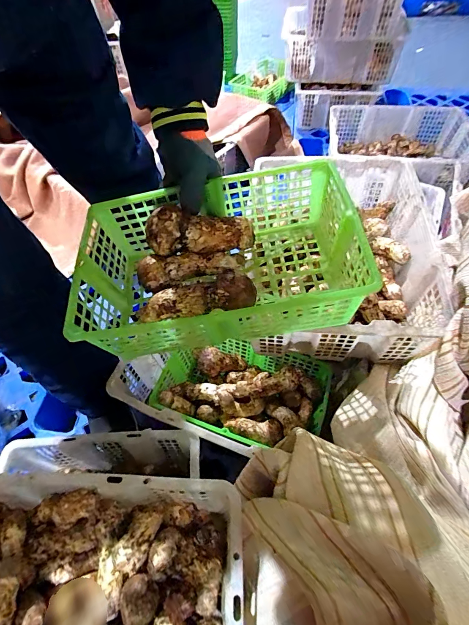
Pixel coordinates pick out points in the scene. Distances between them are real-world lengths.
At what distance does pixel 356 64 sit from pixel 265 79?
0.533m

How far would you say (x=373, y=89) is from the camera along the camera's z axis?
4.054 feet

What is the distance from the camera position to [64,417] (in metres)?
0.830

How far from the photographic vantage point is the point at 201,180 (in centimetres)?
42.5

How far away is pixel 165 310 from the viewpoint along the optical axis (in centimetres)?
40.6

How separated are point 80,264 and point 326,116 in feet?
4.317

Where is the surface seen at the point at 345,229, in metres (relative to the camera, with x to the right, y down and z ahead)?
(0.134, -0.100, 0.390)

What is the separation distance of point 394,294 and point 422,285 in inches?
2.19

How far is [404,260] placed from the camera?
2.162 feet

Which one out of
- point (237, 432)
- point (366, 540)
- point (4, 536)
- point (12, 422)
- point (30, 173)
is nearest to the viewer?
point (366, 540)

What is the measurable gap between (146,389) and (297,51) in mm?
1330

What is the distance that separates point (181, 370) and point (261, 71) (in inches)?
62.69

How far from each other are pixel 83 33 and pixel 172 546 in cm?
64.6

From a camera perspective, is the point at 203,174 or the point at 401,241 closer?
the point at 203,174

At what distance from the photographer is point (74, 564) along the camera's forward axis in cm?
41.0

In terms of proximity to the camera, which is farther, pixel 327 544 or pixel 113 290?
pixel 113 290

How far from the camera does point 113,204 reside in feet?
1.470

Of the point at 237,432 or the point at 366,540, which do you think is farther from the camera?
the point at 237,432

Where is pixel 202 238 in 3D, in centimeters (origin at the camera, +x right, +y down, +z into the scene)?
(-4.3, -10.0, 43.3)

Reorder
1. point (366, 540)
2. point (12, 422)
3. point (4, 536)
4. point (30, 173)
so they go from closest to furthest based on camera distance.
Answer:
1. point (366, 540)
2. point (4, 536)
3. point (12, 422)
4. point (30, 173)

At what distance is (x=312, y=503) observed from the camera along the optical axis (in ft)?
1.190

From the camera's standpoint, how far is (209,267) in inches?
17.40

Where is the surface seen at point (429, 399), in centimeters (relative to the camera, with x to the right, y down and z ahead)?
(29.9, 13.4, 49.5)
